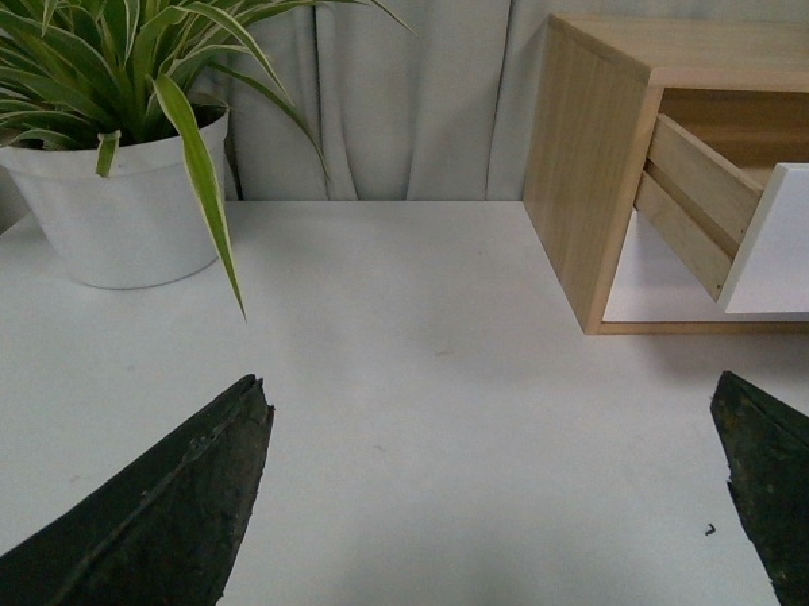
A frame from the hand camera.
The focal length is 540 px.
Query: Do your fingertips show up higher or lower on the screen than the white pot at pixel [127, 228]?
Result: lower
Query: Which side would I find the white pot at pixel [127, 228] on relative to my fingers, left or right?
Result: left
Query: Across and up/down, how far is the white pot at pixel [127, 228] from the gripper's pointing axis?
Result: 0.256 metres to the left / 0.107 metres down
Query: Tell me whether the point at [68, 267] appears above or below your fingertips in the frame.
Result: above
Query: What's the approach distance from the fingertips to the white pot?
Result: 0.322 metres
